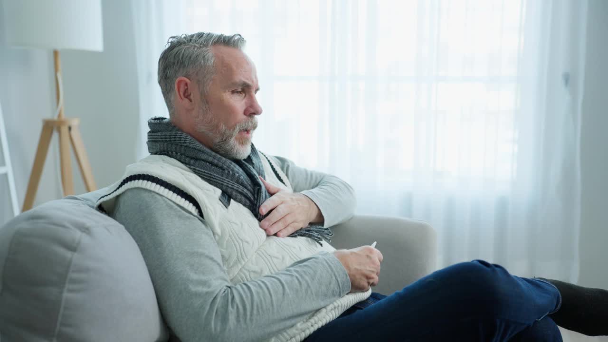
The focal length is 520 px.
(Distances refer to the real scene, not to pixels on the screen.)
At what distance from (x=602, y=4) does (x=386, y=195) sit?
4.65ft

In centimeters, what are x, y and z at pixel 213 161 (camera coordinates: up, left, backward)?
(2, 22, -128)

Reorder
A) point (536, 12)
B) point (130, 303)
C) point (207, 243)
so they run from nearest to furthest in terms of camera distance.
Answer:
point (130, 303) → point (207, 243) → point (536, 12)

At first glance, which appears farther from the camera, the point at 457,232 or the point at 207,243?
the point at 457,232

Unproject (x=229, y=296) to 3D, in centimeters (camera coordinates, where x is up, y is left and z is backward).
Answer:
(-24, 14, -99)

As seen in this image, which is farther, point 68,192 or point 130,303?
point 68,192

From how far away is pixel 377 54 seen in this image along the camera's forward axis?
2.76 m

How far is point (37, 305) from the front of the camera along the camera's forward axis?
81cm

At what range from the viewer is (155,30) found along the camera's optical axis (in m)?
2.88

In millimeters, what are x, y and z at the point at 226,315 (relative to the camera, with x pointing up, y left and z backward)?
(-266, 142, -958)

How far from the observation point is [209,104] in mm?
1316

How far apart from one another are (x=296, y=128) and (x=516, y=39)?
1.22 m

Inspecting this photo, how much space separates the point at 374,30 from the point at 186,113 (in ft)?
5.37

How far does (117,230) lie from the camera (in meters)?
0.98

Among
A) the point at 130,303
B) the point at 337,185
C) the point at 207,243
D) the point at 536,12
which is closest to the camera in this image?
the point at 130,303

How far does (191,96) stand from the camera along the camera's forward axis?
132 cm

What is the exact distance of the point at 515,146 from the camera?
2.69m

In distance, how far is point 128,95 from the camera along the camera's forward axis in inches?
120

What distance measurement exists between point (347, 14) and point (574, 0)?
1107 mm

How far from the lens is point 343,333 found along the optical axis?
1.06 meters

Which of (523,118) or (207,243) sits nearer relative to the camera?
(207,243)

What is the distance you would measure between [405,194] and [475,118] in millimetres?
541

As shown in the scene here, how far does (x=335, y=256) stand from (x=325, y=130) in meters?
1.73
